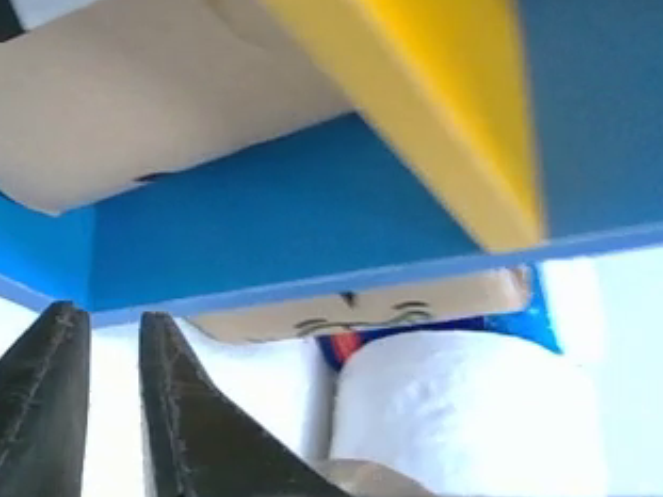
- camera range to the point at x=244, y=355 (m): 0.382
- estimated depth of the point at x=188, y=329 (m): 0.345
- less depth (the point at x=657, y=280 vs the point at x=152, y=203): point at x=152, y=203
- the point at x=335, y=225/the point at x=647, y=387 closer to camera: point at x=335, y=225
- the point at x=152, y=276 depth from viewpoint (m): 0.264
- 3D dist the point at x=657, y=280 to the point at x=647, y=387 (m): 0.075
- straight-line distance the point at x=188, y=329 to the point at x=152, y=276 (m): 0.083
